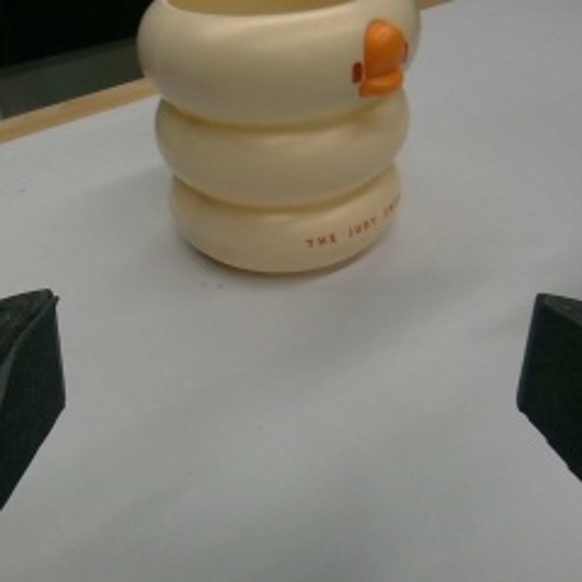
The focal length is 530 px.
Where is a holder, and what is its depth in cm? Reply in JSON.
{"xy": [277, 146], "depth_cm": 17.7}
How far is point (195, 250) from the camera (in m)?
0.24
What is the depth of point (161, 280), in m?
0.23
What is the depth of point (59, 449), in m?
0.17
